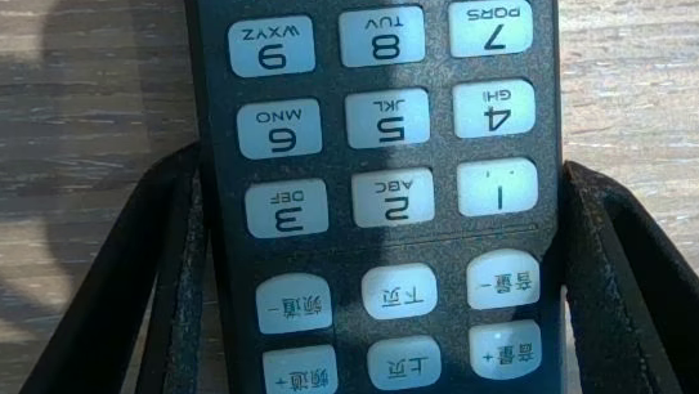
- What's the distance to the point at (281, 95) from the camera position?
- 113 millimetres
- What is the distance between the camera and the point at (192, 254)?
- 110 millimetres
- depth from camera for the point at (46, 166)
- 127 millimetres
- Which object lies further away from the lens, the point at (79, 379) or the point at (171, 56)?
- the point at (171, 56)
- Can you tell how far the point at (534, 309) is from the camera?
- 123 millimetres
